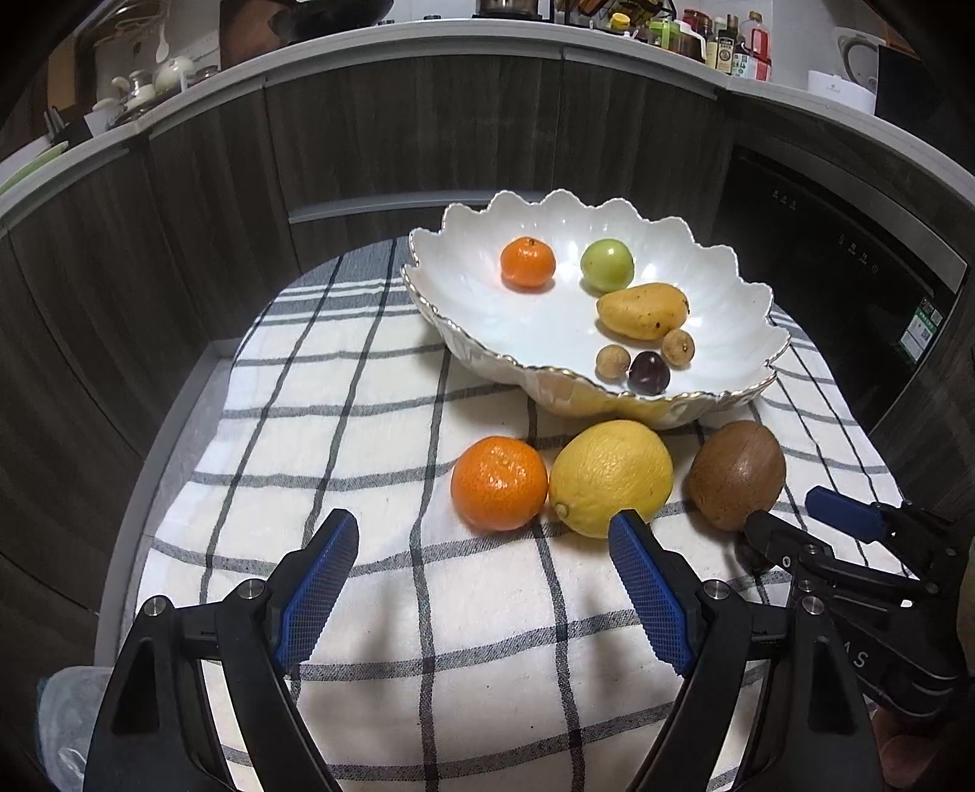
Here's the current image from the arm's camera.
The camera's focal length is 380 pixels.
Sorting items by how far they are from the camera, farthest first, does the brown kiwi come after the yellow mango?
Yes
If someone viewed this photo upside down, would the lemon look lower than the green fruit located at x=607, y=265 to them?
No
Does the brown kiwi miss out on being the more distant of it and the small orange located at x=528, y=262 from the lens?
Yes
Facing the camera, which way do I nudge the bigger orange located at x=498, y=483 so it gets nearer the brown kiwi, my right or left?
Left
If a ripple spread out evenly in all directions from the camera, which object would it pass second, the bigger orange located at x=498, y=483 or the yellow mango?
The yellow mango
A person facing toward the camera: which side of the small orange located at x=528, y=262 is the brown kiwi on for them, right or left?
Left
